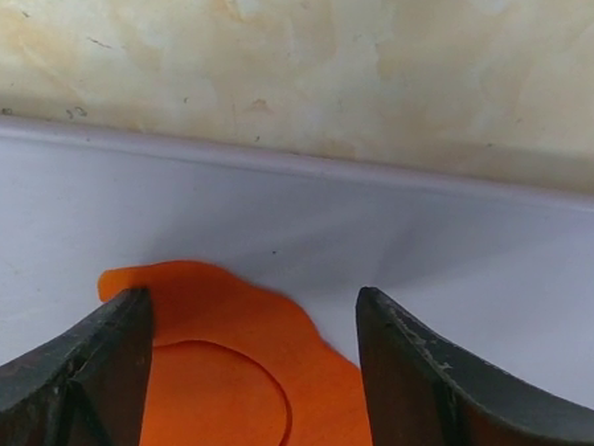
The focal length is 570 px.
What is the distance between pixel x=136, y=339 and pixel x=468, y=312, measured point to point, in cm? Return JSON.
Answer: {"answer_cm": 9.4}
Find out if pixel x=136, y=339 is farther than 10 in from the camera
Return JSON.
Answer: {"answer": false}
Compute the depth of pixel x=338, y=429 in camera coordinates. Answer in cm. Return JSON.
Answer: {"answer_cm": 18.0}
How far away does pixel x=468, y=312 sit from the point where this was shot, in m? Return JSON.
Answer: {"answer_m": 0.167}
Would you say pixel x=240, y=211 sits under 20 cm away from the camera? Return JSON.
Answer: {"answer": true}
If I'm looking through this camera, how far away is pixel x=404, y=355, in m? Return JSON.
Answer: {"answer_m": 0.099}
